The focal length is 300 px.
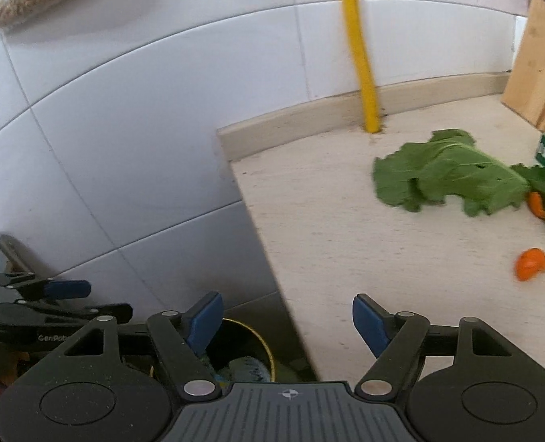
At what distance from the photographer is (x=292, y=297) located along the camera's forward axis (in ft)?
0.710

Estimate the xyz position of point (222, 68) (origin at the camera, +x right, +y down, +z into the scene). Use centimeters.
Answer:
(-5.8, -17.1, 30.5)

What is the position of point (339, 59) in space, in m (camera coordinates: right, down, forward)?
(0.081, -0.205, 0.333)

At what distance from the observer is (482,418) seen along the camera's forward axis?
0.037 meters

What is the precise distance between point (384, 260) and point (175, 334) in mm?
184

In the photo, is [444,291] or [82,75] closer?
[444,291]

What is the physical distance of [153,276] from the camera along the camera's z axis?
1.537ft

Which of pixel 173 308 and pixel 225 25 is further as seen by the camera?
pixel 173 308

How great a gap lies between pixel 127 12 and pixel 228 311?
0.546m

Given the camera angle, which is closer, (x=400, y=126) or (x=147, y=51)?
(x=147, y=51)

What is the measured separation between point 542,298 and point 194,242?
444 millimetres

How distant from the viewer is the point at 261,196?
306 millimetres

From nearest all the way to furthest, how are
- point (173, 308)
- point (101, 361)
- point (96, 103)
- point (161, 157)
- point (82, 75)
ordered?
point (101, 361) → point (82, 75) → point (96, 103) → point (161, 157) → point (173, 308)

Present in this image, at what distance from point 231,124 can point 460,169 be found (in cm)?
25.9

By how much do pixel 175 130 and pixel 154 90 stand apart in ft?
0.189

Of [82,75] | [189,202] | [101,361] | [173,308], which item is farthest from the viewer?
[173,308]

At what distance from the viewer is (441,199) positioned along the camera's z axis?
23.6 centimetres

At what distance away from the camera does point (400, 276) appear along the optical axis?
0.210m

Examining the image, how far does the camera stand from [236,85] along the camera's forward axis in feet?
1.057

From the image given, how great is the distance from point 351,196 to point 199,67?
216mm

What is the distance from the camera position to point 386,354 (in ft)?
0.224

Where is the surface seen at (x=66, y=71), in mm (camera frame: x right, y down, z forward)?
(-226, -164, 239)

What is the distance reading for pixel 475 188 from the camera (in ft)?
0.742
